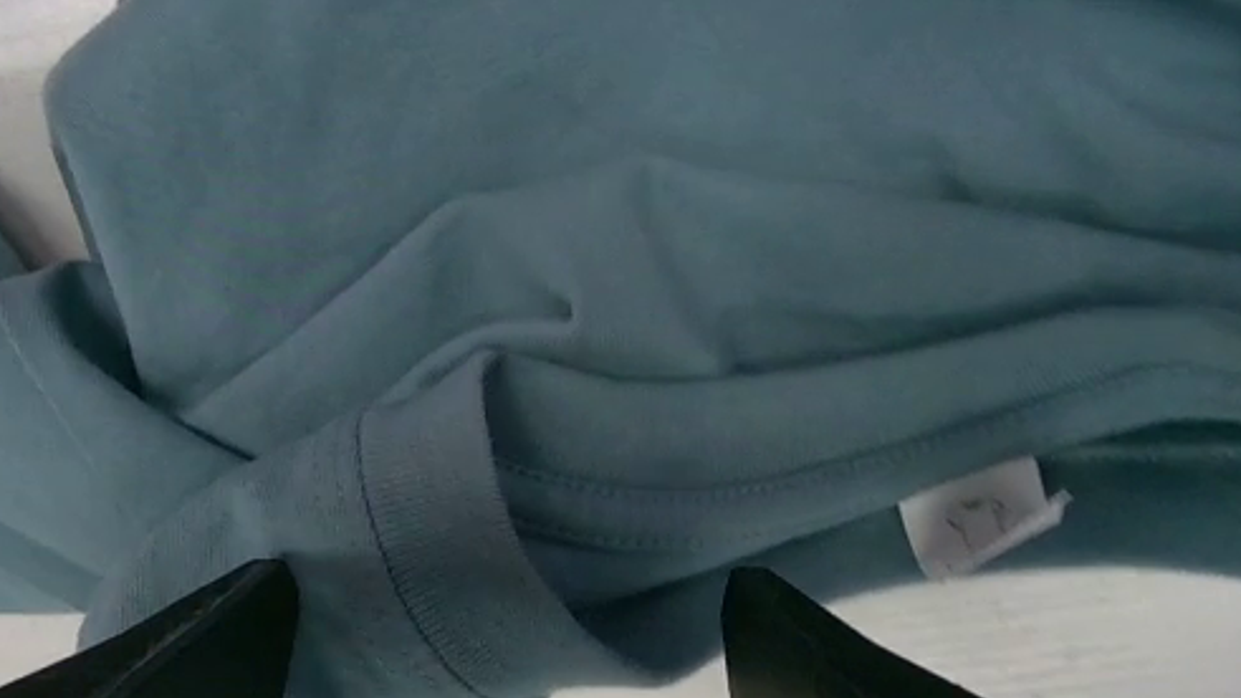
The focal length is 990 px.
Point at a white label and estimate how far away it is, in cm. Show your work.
Location: (966, 519)
Endpoints: (914, 546), (1044, 490)
Size in pixels = sqrt((1044 - 914)^2 + (546 - 490)^2) = 142 px
True size ≈ 2.4 cm
Distance = focal length * true size / size in pixels = 990 * 2.4 / 142 = 16.7 cm
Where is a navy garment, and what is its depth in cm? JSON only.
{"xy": [585, 226], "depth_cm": 15.9}
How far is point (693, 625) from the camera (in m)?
0.176
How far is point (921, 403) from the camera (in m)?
0.162
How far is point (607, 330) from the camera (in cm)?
16.0
